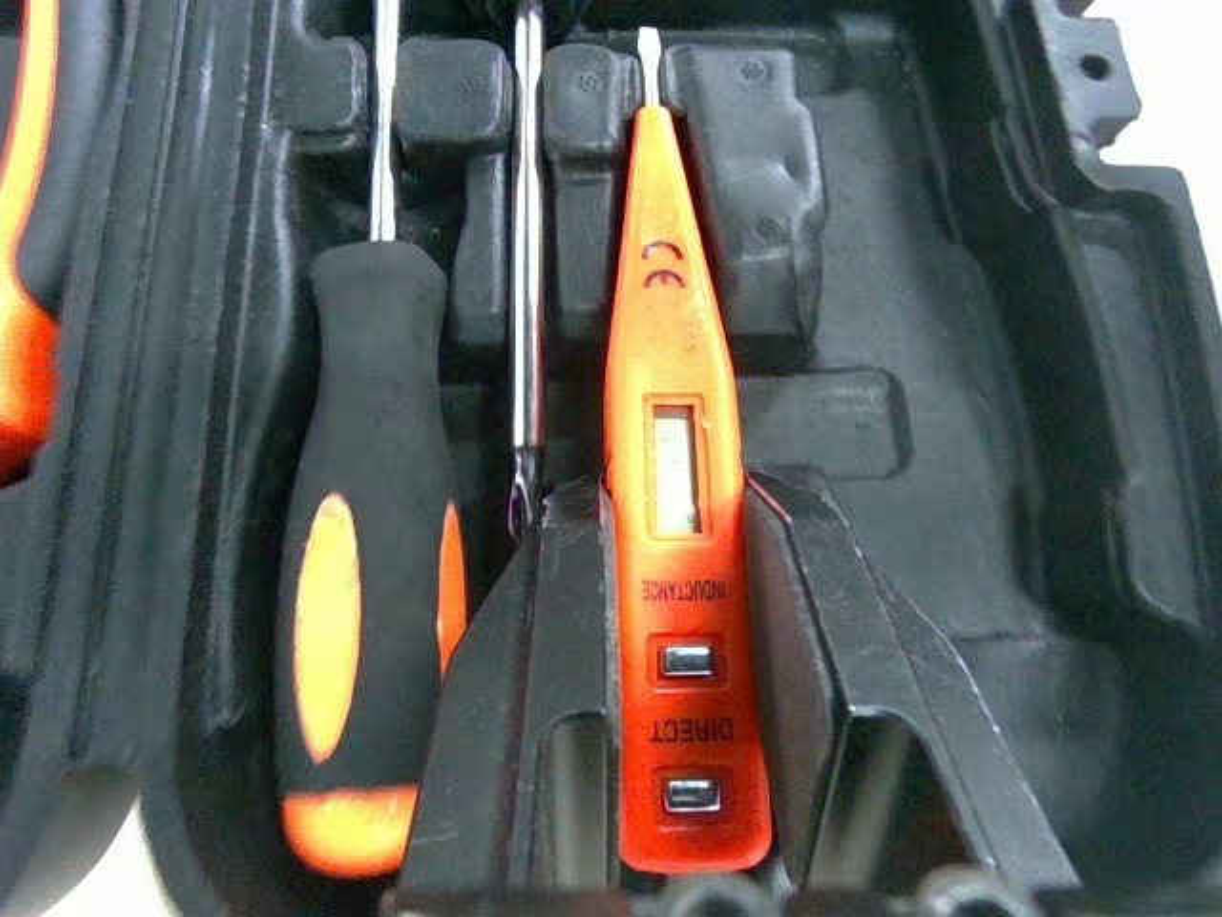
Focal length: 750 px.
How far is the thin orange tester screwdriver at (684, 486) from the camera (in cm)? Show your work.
True size: about 1.6 cm
Edge pixels: (606, 490), (745, 484)
Size in the image = sqrt((745 - 606)^2 + (490 - 484)^2) = 139 px
Depth = focal length * true size / size in the image = 750 * 1.6 / 139 = 8.6 cm
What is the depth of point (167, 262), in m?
0.094
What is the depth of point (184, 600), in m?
0.084
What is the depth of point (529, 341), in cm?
10.6
